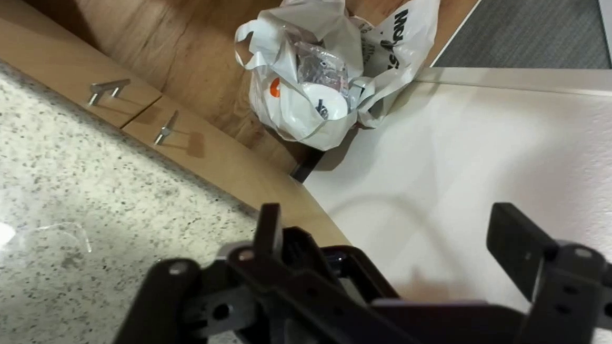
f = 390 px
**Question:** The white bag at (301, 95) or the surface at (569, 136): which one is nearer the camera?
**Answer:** the surface at (569, 136)

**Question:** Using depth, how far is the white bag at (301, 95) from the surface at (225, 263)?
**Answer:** 0.714 meters

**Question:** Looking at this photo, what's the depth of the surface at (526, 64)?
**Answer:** 1.422 meters

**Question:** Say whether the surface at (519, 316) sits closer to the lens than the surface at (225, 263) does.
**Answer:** yes

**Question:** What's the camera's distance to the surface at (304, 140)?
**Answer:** 0.840 meters

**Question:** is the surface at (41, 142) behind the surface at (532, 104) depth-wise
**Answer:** no

